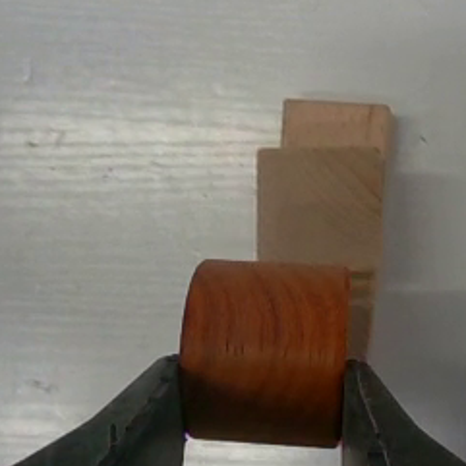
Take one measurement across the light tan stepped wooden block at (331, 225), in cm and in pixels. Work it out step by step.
Actual span ≈ 3.0 cm
Endpoints: (258, 218), (381, 231)
Span in the image = √((381 - 258)² + (231 - 218)²) = 124 px
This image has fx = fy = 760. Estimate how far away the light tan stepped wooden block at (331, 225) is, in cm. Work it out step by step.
Depth = focal length × actual span / span in the image = 760 × 3.0 / 124 = 18.4 cm
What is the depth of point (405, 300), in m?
0.227
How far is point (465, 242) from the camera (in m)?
0.224
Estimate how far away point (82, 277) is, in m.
0.239
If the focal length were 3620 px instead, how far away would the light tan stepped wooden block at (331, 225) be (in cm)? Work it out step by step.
Depth = focal length × actual span / span in the image = 3620 × 3.0 / 124 = 87.6 cm
